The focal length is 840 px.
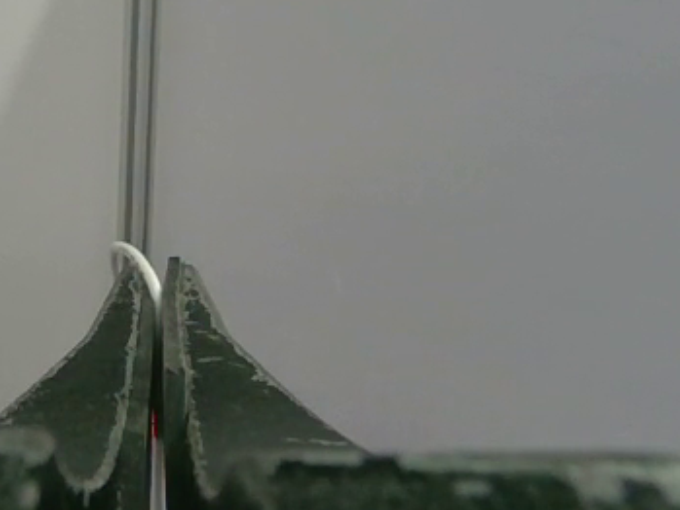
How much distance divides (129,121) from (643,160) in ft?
1.677

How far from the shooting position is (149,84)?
0.907 m

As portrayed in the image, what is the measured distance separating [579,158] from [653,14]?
0.130 meters

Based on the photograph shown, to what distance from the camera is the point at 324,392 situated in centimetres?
92.9

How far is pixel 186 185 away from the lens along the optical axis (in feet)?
3.047

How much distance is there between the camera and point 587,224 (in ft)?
2.561

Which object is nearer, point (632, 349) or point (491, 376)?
point (632, 349)

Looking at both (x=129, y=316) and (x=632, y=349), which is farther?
(x=632, y=349)

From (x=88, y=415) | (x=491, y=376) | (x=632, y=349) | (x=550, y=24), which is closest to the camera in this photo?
(x=88, y=415)

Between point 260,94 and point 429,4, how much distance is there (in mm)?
194

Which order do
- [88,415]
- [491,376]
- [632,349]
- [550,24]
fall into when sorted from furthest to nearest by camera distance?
1. [491,376]
2. [632,349]
3. [550,24]
4. [88,415]

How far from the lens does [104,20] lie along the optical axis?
0.836m

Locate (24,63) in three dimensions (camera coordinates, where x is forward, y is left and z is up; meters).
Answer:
(0.745, 0.297, 0.181)

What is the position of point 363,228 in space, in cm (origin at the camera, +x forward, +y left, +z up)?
(86.1, -1.9, 2.8)

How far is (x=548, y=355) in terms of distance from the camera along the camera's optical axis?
0.825 m

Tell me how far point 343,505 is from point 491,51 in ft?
2.530

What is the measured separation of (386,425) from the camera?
90.9 cm

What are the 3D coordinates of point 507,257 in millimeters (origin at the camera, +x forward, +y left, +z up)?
(815, -147, 0)

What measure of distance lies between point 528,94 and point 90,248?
1.570 feet

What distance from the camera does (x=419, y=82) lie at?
80.0 centimetres

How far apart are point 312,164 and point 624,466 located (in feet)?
2.733

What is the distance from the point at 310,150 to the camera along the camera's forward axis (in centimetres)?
85.9
